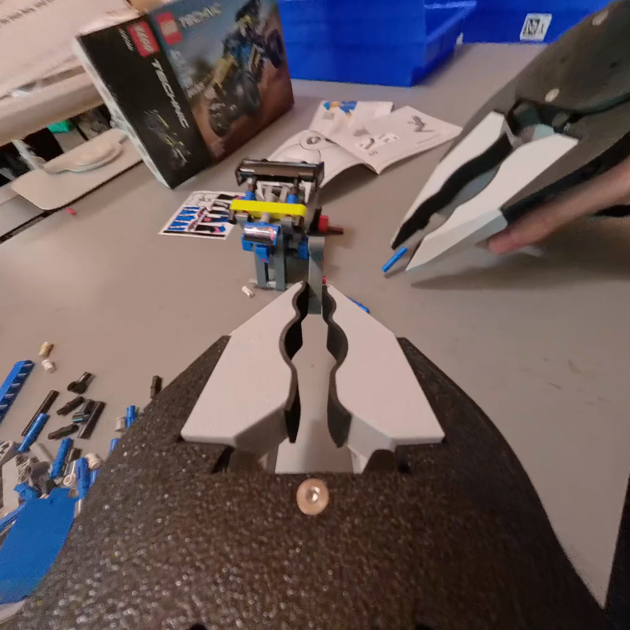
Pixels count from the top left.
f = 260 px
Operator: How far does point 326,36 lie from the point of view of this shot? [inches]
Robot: roughly 16.6 inches
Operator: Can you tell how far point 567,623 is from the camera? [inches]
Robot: roughly 1.5 inches
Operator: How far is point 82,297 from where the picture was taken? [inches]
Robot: roughly 9.9 inches
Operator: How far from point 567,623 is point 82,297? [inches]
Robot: roughly 13.4 inches
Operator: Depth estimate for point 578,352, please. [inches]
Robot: roughly 6.4 inches
